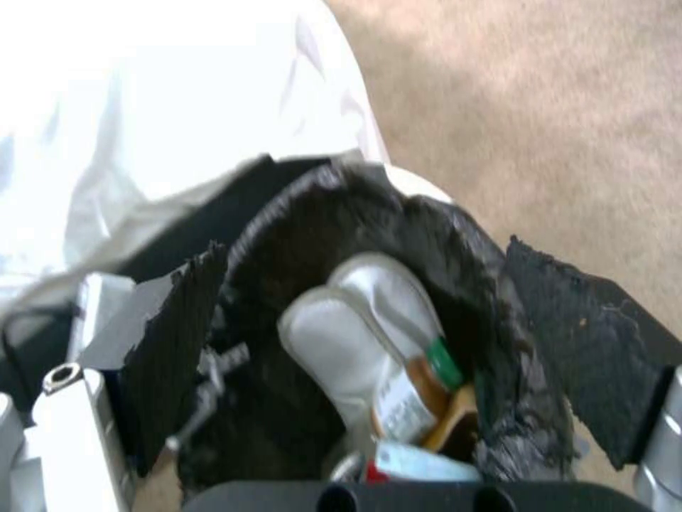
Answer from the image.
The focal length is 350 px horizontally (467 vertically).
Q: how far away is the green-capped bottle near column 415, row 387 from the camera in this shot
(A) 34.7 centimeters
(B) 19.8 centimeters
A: A
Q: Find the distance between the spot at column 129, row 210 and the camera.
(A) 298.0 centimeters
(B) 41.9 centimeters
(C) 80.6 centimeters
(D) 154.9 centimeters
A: B
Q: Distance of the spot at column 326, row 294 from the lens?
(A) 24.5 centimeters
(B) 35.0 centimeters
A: B
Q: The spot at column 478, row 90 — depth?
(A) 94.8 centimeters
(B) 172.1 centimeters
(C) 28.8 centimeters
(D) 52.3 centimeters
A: A
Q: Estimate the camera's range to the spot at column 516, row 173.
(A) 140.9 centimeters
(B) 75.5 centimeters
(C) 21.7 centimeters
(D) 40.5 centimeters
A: B
